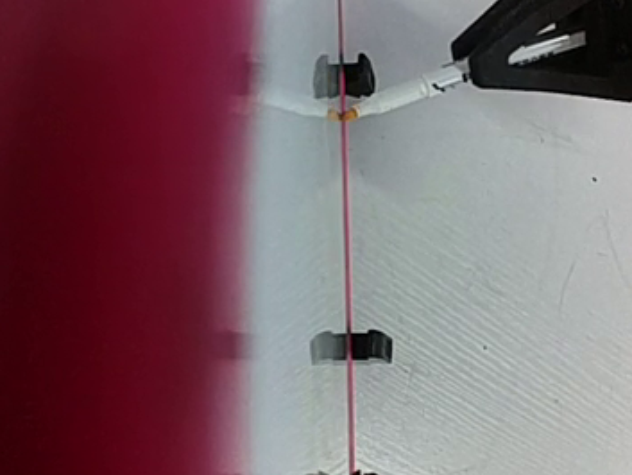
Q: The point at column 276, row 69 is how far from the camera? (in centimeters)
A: about 34.6 centimeters
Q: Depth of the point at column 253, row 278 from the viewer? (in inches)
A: about 11.8 inches
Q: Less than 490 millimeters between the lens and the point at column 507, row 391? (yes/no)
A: yes
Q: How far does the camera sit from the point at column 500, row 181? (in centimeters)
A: about 38.1 centimeters
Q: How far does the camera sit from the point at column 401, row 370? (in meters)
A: about 0.312 meters
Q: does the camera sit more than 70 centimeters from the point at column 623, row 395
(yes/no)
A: no
